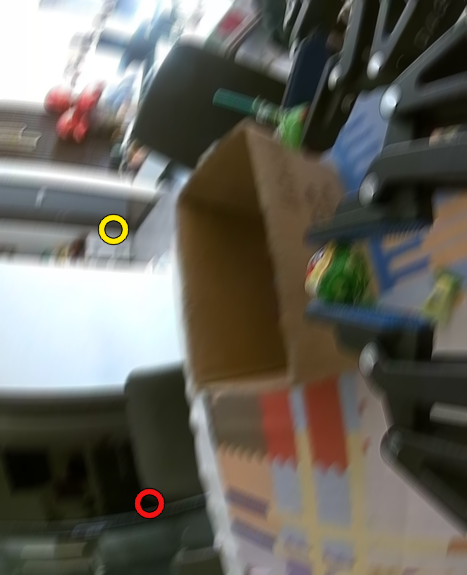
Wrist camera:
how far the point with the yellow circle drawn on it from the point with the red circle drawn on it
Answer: About 3317 mm, straight-line.
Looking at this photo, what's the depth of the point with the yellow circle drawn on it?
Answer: Its depth is about 3404 mm.
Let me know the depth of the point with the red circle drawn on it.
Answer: About 2597 mm from the camera.
